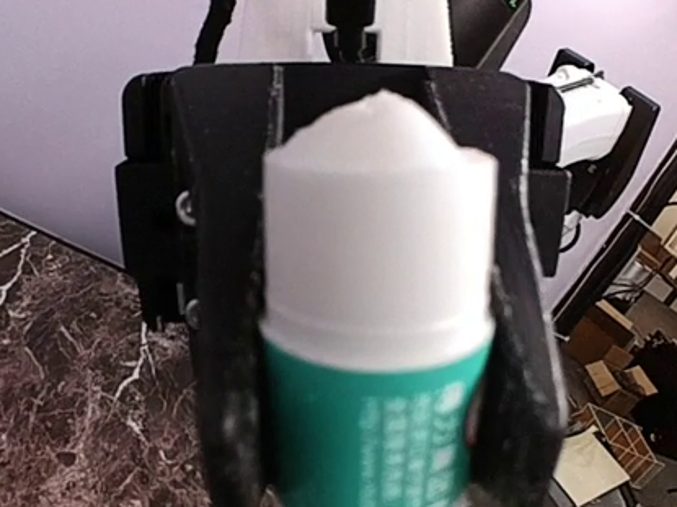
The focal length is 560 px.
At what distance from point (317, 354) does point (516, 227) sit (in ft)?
0.12

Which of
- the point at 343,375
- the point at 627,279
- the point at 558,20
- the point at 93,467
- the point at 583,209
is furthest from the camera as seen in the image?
the point at 627,279

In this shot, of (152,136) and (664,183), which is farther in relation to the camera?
(664,183)

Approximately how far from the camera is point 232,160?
0.08 meters

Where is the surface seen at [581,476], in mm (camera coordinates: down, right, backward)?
(331, 366, -739)

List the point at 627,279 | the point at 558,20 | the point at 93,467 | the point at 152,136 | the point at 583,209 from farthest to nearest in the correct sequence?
the point at 627,279, the point at 558,20, the point at 583,209, the point at 93,467, the point at 152,136

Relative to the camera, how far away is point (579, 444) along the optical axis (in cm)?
82.2

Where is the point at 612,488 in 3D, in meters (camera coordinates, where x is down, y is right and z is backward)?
(0.366, 0.435, -0.757)

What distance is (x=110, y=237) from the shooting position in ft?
2.31

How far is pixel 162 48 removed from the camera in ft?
1.99

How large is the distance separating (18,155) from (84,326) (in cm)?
28.6

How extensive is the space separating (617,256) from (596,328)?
306.9 centimetres

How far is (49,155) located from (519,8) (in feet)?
2.10

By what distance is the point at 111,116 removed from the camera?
63.8 cm

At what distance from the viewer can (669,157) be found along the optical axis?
655 mm

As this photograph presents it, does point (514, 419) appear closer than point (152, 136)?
Yes

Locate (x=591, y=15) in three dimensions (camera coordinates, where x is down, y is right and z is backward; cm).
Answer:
(-29.2, 30.0, -58.8)

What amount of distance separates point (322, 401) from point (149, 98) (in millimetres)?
94

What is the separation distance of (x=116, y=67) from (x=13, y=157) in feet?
0.64

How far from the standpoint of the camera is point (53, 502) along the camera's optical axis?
355mm

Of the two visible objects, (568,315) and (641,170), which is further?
(568,315)

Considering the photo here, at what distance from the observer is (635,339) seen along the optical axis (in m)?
3.46

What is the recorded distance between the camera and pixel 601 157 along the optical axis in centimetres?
39.6
